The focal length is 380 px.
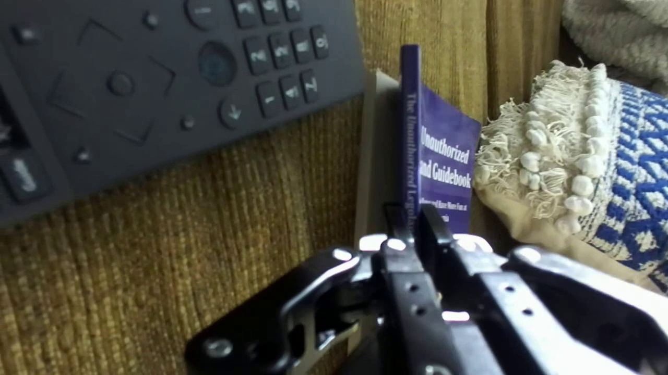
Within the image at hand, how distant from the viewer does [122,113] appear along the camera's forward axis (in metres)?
0.090

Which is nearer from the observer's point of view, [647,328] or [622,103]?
[647,328]

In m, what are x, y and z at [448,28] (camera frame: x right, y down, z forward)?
(0.080, -0.115, 0.274)

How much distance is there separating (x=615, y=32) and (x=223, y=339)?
2.947 feet

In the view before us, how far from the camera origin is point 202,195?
0.424 ft

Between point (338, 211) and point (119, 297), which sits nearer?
point (119, 297)

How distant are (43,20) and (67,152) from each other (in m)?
0.027

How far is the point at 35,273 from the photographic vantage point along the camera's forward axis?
94 millimetres

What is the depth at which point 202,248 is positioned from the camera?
0.427ft

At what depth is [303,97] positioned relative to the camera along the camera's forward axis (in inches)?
5.22

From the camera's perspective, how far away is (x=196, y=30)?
10.2 centimetres

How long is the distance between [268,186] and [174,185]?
0.117ft

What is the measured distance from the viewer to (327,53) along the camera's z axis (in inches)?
5.48

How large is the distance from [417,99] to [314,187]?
0.191ft

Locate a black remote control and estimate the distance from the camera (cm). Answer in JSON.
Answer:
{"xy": [156, 78], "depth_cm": 9.5}

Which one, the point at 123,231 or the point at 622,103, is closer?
the point at 123,231

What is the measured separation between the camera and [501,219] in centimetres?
36.5

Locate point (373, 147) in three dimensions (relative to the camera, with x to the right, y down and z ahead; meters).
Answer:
(0.019, -0.021, 0.194)
